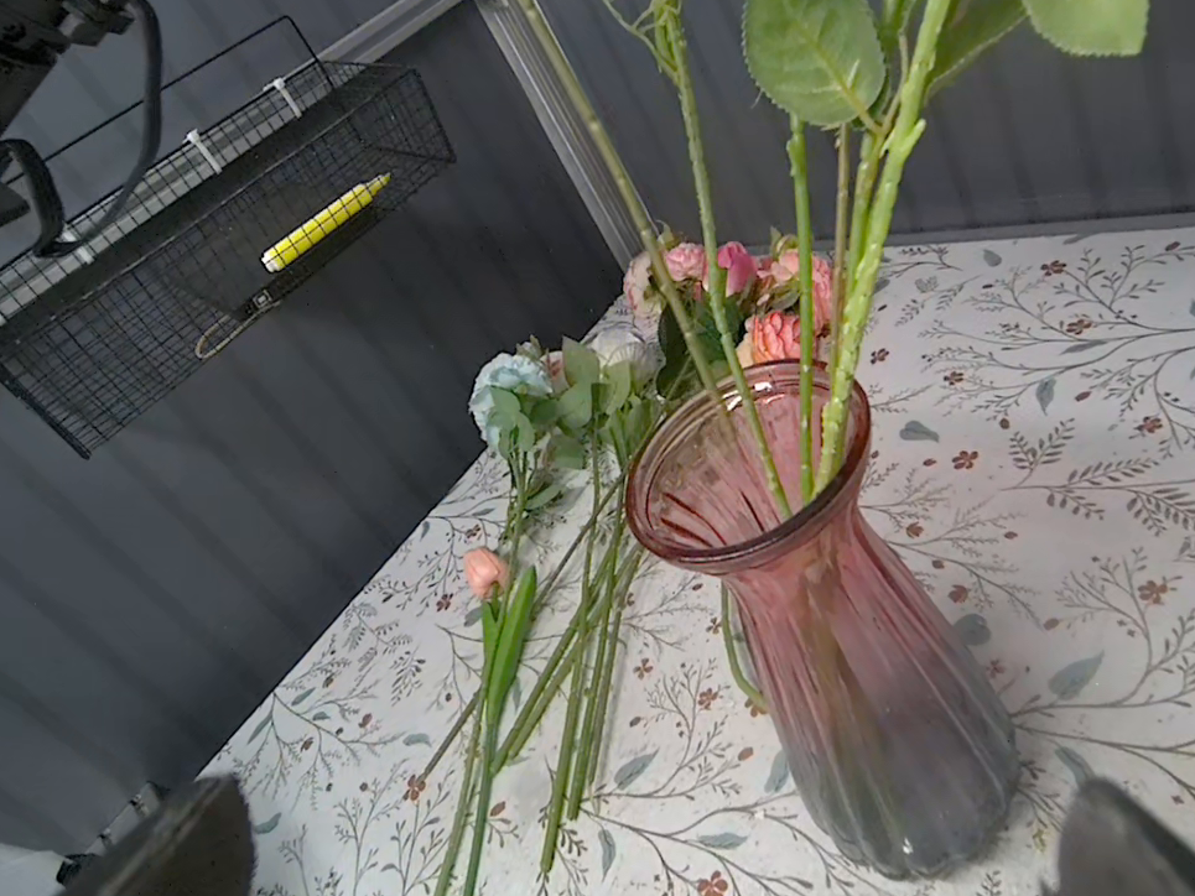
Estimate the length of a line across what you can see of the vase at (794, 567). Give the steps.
Real size ≈ 21.9 cm
Edge pixels: (716, 391), (932, 874)
Size in the image = sqrt((932 - 716)^2 + (874 - 391)^2) = 529 px
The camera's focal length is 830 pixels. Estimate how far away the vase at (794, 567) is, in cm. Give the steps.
Distance = focal length * real size / size in the image = 830 * 21.9 / 529 = 34.4 cm
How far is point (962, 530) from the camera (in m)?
0.51
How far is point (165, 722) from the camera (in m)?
0.74
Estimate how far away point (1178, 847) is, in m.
0.08
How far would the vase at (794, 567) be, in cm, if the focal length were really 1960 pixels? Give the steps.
Distance = focal length * real size / size in the image = 1960 * 21.9 / 529 = 81.1 cm
